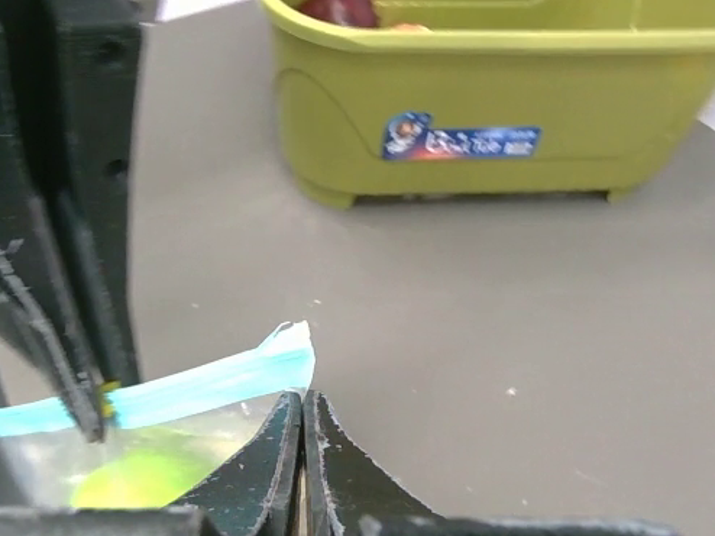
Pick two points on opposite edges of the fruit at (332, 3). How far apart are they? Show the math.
Real size ≈ 6.6 cm
Edge pixels: (305, 1), (374, 7)
Size in the image = √((374 − 305)² + (7 − 1)²) = 69 px
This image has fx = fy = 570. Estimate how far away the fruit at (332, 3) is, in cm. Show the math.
Depth = focal length × real size ÷ size in the image = 570 × 6.6 ÷ 69 = 54.5 cm
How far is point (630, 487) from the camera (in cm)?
36.0
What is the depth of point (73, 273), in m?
0.170
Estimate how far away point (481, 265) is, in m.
0.464
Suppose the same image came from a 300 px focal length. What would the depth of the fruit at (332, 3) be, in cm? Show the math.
Depth = focal length × real size ÷ size in the image = 300 × 6.6 ÷ 69 = 28.7 cm
